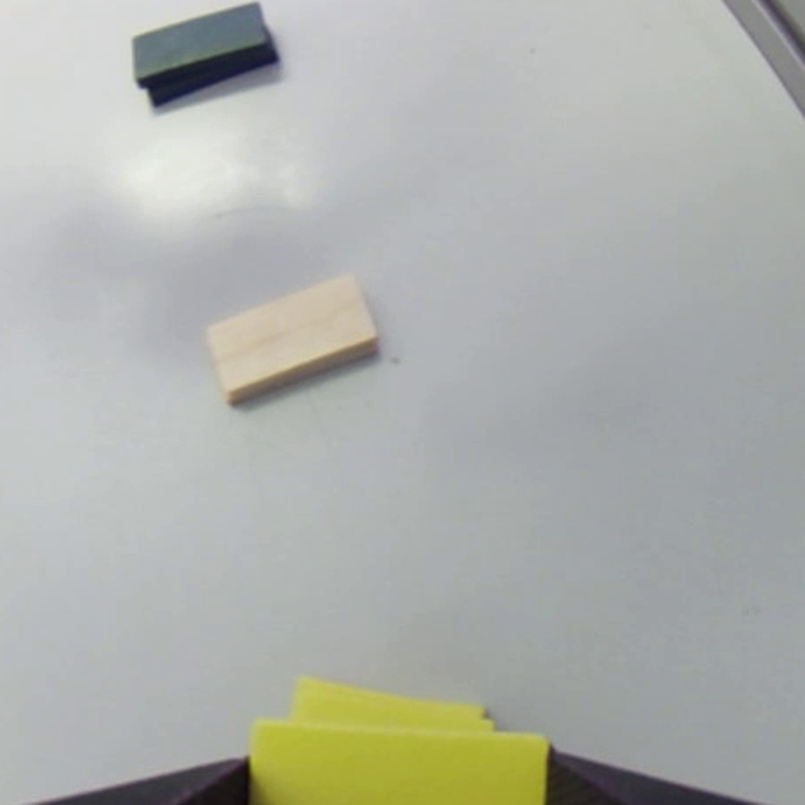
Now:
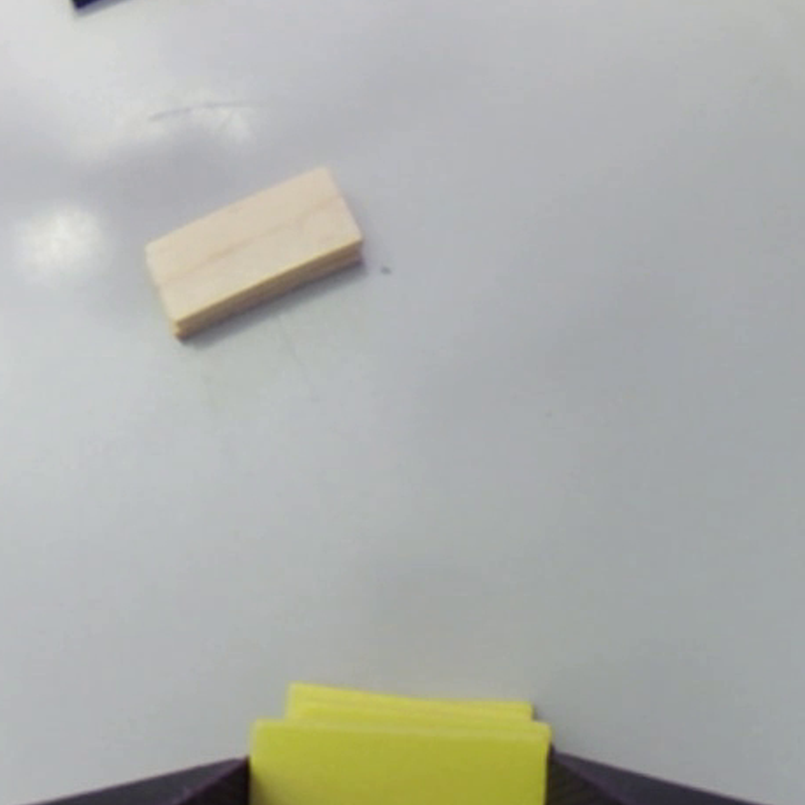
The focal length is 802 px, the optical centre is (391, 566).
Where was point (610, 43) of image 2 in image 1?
[599, 166]
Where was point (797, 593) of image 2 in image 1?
[712, 636]
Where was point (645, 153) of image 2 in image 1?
[617, 267]
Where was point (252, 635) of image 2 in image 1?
[273, 640]
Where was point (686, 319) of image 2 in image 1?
[636, 409]
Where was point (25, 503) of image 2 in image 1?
[99, 524]
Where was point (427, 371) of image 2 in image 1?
[423, 444]
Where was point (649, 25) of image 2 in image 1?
[634, 149]
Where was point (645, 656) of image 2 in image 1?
[581, 678]
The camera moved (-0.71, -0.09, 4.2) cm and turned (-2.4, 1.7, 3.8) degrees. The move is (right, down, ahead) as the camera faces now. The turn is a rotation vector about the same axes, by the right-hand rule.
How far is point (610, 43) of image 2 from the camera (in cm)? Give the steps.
Same point in image 1: (599, 166)
Lens distortion: too large to triangulate
Depth ≈ 15.2 cm
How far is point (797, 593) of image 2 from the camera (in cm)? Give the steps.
Same point in image 1: (712, 636)
Lens distortion: too large to triangulate
Depth ≈ 14.3 cm
